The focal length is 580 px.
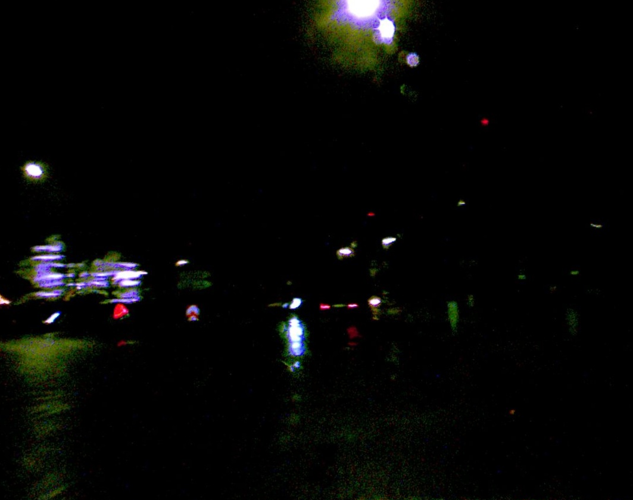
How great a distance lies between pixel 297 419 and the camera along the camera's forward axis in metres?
7.15

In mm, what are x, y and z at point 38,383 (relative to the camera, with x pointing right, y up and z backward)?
(-5211, -2630, -12877)

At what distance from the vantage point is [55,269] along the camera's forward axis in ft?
117

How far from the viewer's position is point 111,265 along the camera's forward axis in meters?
36.3

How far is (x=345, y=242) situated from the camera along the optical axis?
91.9 ft

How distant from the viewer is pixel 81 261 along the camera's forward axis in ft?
118

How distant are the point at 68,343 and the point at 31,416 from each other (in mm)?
34043

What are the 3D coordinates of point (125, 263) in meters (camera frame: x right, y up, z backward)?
(-10.26, -0.90, -36.51)

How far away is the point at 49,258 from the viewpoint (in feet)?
116

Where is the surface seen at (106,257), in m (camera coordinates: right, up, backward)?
(-11.14, -0.53, -36.19)

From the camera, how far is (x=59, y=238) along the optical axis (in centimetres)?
3570

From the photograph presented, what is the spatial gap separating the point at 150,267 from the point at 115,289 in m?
6.43

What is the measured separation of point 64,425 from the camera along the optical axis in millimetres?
7848

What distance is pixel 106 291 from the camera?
1424 inches
